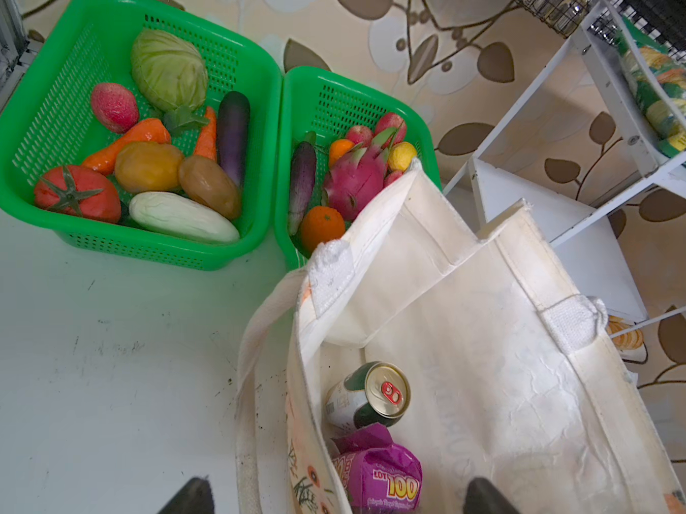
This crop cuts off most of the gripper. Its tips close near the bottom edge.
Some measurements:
Operator: Give the along-axis distance from the fingertip plane to the small green can at (370,398). Roughly is fine. Answer in a sentence.
Robot: I'd say 20cm.
Operator: fingertips to the purple packet at (380,473), forward component along the tool axis only? Roughly is fine. Answer in a sentence.
Robot: I'd say 14cm.
Operator: sideways move needed to align with the small green can at (370,398)? Roughly is fine. Answer in a sentence.
Robot: That's 3cm to the right.
